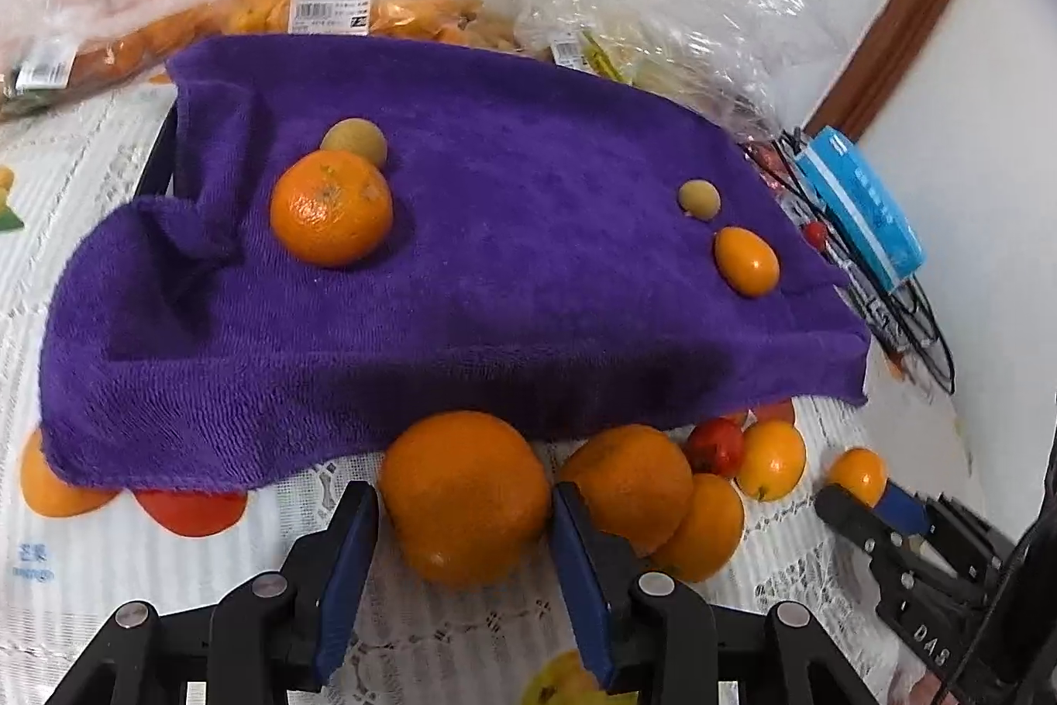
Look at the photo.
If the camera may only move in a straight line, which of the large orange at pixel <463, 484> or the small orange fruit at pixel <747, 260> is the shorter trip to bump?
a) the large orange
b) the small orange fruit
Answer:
a
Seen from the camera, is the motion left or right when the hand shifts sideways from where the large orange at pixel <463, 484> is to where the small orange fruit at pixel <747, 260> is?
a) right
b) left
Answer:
a
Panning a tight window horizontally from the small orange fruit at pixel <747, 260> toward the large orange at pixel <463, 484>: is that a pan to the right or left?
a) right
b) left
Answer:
b
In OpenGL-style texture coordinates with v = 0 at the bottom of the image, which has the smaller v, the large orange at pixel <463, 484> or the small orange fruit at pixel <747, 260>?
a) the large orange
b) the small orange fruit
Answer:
a
